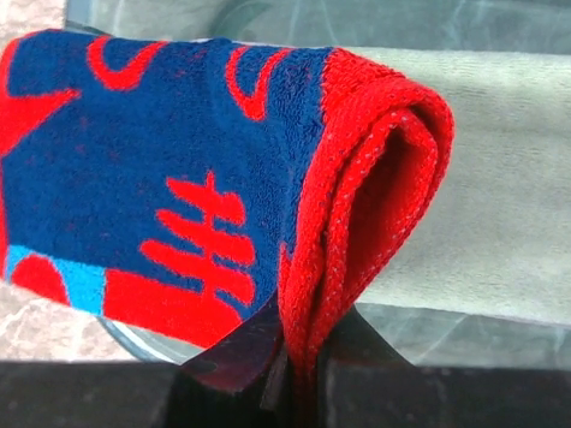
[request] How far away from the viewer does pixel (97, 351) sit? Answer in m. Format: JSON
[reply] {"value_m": 0.364}
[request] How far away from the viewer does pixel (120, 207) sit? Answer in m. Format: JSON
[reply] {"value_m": 0.201}
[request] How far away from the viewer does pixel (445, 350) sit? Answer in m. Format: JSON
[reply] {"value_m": 0.306}
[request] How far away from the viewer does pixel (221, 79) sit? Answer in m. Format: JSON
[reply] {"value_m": 0.164}
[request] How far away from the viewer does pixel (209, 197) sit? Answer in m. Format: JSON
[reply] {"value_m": 0.182}
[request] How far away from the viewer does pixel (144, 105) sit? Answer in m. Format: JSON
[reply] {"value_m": 0.189}
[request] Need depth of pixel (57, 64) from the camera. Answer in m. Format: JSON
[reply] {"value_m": 0.207}
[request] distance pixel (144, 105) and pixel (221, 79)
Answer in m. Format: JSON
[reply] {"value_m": 0.041}
